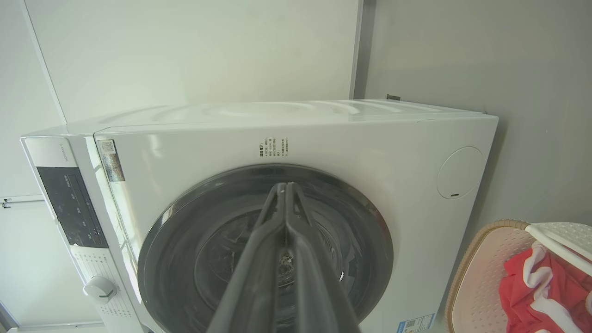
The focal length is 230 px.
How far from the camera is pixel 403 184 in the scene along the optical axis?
446 millimetres

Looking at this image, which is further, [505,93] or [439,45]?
[439,45]

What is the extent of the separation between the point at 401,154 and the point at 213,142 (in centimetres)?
33.4

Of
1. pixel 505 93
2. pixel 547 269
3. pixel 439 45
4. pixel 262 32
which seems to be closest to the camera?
pixel 547 269

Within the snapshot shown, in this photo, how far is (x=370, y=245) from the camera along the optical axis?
0.46 metres

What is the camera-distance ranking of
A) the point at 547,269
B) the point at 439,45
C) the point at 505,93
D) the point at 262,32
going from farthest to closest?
1. the point at 262,32
2. the point at 439,45
3. the point at 505,93
4. the point at 547,269

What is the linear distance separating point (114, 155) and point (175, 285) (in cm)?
26.3

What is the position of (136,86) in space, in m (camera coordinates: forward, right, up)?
(0.873, -0.620, 0.383)

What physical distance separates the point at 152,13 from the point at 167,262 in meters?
0.88

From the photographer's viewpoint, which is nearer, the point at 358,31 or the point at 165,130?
the point at 165,130

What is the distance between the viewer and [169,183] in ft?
1.26

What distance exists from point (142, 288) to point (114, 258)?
89 mm

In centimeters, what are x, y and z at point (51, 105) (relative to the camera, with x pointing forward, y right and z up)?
(84.4, -95.3, 31.1)

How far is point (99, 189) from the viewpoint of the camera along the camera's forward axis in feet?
1.28

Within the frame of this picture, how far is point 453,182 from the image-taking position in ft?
1.52

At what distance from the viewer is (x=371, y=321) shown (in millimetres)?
573

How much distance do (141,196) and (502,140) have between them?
2.291ft

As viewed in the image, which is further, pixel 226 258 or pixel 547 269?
pixel 226 258

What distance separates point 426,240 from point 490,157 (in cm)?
22.5

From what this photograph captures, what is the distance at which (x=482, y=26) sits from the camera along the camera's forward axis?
1.553 feet

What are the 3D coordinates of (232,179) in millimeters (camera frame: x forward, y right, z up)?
(372, -103, 10)

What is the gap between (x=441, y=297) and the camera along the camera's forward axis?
586 mm

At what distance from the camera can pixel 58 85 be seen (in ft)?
2.71
